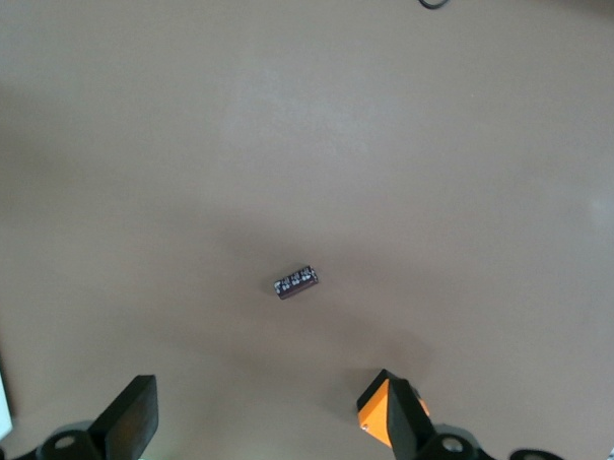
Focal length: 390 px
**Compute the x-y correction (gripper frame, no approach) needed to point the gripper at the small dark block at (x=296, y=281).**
0.007 m to the right, 0.042 m down

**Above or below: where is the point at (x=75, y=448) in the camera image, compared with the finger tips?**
below

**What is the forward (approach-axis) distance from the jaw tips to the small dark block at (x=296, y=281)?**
~0.416 m

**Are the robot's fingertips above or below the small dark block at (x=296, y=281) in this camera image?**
below

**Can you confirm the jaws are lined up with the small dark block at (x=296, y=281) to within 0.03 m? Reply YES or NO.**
NO

